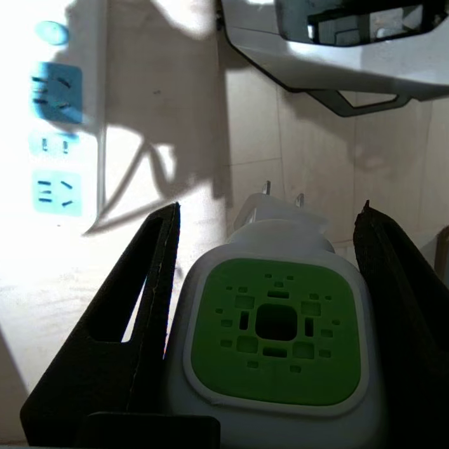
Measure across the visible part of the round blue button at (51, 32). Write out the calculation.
Real span ≈ 2.0 cm
Endpoints: (36, 27), (68, 38)
Apparent span = √((68 - 36)² + (38 - 27)²) = 34 px
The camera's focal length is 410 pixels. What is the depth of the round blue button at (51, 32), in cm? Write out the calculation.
Distance from the camera = focal length × real span / apparent span = 410 × 2.0 / 34 = 24.1 cm
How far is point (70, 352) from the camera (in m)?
0.073
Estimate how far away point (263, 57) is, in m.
0.799
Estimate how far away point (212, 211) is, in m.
0.326
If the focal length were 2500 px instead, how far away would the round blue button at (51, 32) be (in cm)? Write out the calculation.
Distance from the camera = focal length × real span / apparent span = 2500 × 2.0 / 34 = 147.1 cm
